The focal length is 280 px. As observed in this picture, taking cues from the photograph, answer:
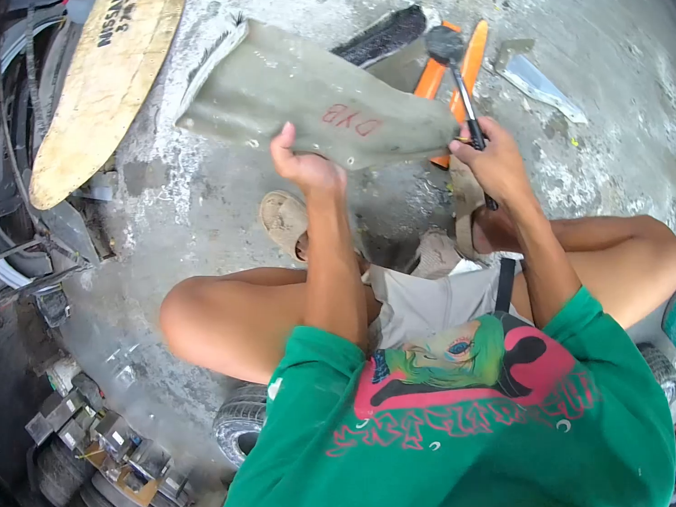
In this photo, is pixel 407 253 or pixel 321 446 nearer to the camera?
pixel 321 446

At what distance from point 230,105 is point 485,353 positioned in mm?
415

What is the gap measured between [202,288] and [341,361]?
0.702 ft

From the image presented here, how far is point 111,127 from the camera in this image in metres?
0.55

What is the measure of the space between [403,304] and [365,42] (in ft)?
1.80

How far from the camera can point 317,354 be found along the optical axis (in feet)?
1.04

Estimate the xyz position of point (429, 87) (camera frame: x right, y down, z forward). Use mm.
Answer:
(196, -365, 509)

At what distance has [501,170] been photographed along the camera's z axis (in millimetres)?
282

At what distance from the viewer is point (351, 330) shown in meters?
0.34

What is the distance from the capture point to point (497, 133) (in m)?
0.28

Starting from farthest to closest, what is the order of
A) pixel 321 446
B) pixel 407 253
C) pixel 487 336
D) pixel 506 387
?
pixel 407 253, pixel 487 336, pixel 506 387, pixel 321 446

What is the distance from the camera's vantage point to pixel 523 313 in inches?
13.69

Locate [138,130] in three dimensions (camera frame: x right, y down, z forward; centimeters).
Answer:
(-66.4, -41.8, 68.7)

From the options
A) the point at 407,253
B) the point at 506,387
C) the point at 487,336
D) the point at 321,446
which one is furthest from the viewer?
the point at 407,253

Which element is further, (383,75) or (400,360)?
(383,75)

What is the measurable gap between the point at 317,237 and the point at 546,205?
60.1 cm

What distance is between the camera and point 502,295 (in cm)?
36.8

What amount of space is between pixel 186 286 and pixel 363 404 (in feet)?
0.94

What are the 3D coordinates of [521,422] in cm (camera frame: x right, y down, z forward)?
(15.3, 13.8, 16.2)

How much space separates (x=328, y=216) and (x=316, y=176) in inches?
2.08

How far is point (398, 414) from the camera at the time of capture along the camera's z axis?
8.25 inches

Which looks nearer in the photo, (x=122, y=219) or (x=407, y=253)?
(x=407, y=253)

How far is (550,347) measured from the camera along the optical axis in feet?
0.72
